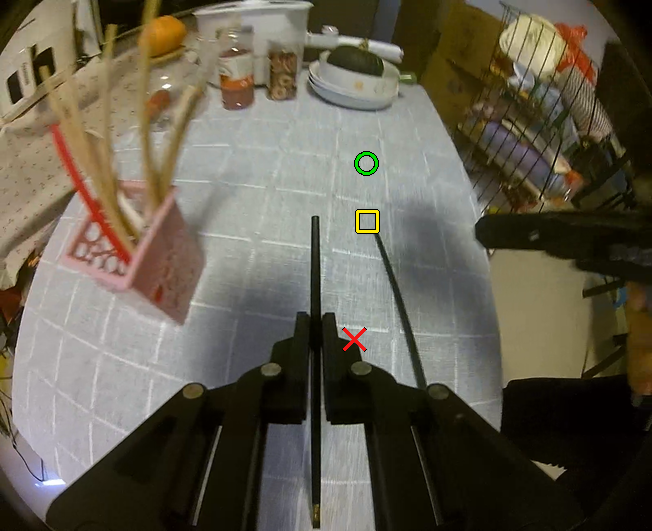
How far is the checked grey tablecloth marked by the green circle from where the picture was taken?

~31.5 cm

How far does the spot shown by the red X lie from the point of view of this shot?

~20.7 cm

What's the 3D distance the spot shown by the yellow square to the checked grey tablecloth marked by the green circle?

~9.9 cm

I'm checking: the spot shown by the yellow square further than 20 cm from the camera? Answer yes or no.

Yes

